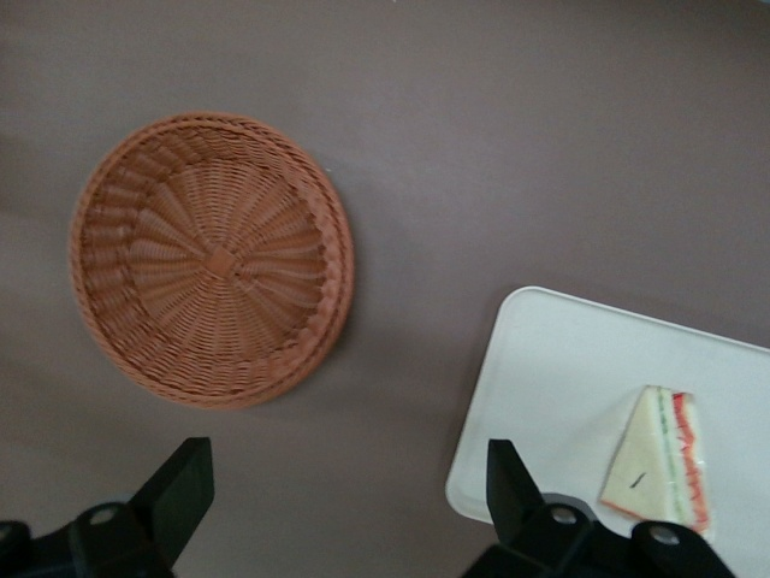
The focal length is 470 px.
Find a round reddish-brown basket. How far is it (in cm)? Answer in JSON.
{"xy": [212, 246], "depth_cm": 49.8}
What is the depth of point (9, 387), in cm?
54.7
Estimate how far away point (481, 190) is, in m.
0.487
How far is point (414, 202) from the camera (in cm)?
49.2
